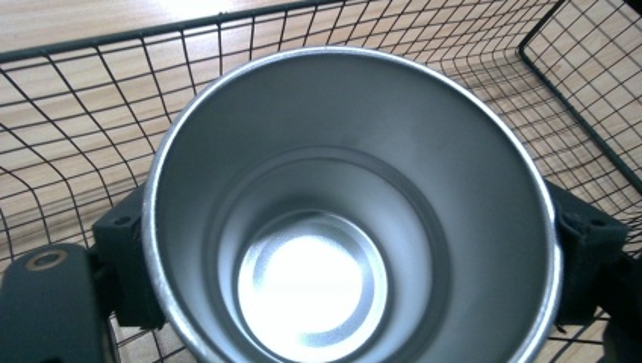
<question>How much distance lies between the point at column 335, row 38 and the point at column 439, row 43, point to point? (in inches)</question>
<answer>about 3.2 inches</answer>
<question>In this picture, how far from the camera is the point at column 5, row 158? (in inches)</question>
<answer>about 6.1 inches</answer>
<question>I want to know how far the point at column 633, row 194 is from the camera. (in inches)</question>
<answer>about 8.6 inches</answer>
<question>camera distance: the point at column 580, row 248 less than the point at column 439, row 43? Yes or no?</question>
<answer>yes</answer>
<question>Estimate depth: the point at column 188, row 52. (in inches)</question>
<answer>about 8.0 inches</answer>
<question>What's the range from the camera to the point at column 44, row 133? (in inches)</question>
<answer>about 6.5 inches</answer>
